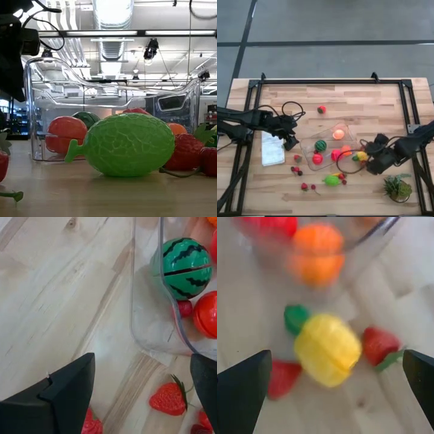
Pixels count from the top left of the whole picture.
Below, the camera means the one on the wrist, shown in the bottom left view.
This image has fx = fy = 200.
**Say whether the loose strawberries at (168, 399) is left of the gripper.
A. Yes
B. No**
B. No

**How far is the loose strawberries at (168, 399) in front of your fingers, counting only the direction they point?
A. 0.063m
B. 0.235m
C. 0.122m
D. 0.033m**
A. 0.063m

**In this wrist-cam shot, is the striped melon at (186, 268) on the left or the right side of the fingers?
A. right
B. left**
A. right

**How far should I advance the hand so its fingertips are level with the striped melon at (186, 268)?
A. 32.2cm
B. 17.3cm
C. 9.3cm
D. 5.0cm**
C. 9.3cm

